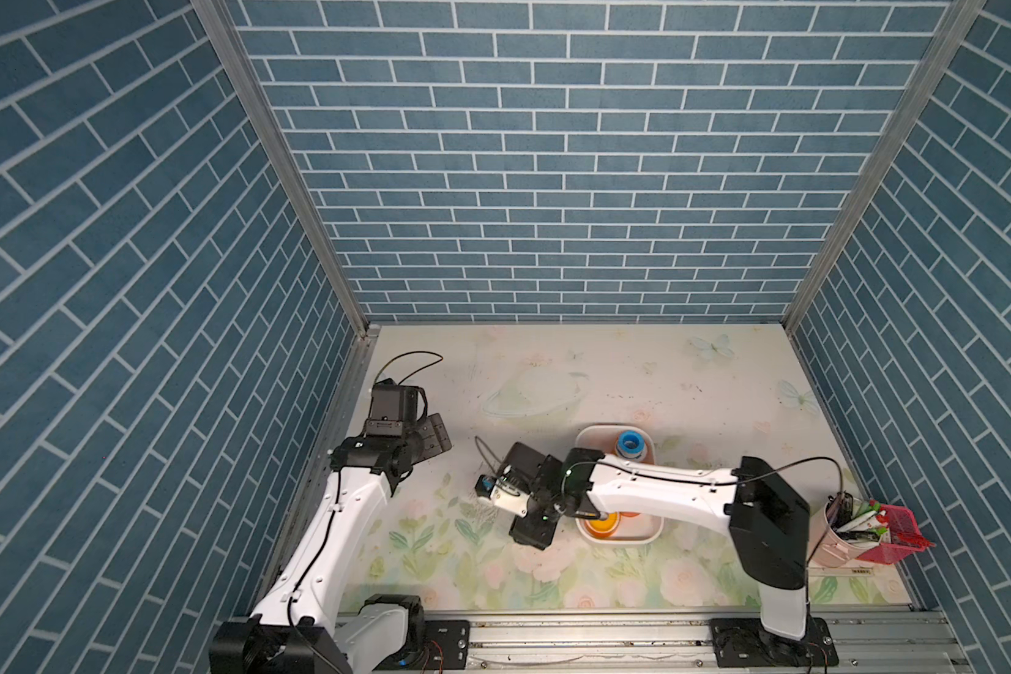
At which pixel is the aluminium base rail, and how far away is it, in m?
(573, 646), 0.766 m
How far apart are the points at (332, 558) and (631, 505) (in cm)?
33.6
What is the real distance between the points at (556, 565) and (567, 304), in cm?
66.6
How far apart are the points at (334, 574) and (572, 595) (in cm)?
48.5
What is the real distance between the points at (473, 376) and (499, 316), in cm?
22.3
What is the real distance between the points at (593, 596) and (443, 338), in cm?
73.3
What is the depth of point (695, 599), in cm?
80.4
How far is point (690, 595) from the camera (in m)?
0.811
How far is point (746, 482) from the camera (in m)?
0.524
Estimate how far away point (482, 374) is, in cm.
112.6
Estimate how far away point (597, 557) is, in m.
0.849
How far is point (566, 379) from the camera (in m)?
1.126
